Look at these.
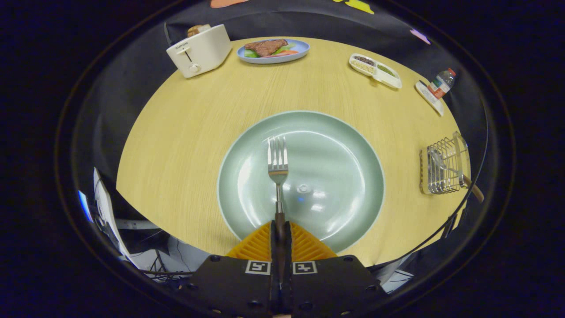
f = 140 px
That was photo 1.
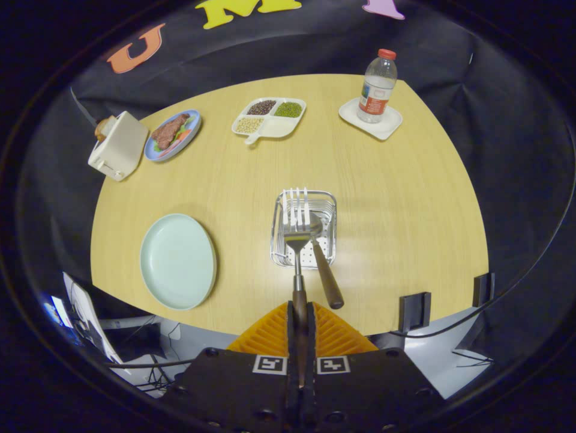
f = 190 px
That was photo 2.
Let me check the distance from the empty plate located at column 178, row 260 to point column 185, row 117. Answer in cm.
The direct distance between the empty plate located at column 178, row 260 and point column 185, row 117 works out to 47.8cm.
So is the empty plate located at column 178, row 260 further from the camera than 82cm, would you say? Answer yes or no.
No
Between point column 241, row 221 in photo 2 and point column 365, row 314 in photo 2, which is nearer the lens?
In the comparison between point column 365, row 314 in photo 2 and point column 241, row 221 in photo 2, the closer to the camera is point column 365, row 314 in photo 2.
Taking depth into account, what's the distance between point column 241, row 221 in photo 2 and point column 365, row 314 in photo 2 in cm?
Going straight from point column 241, row 221 in photo 2 to point column 365, row 314 in photo 2 covers 28.7cm.
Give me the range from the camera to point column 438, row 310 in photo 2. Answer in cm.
In camera coordinates, point column 438, row 310 in photo 2 has a depth of 22.6cm.
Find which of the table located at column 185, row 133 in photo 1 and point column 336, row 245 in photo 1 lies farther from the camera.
Of the two, the table located at column 185, row 133 in photo 1 and point column 336, row 245 in photo 1, the farther is the table located at column 185, row 133 in photo 1.
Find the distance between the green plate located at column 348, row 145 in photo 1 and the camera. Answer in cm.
The depth of the green plate located at column 348, row 145 in photo 1 is 18.2cm.
